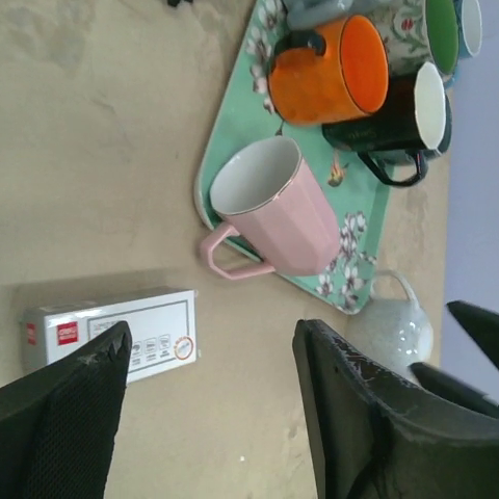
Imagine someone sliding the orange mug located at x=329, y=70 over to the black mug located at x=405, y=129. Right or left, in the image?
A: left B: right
B
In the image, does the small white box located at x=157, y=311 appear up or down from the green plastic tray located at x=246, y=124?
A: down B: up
A
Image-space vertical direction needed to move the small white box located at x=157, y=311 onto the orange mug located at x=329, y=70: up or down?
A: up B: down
A
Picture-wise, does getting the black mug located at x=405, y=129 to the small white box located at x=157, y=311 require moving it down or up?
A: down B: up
A
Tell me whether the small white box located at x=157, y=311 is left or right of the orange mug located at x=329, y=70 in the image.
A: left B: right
A
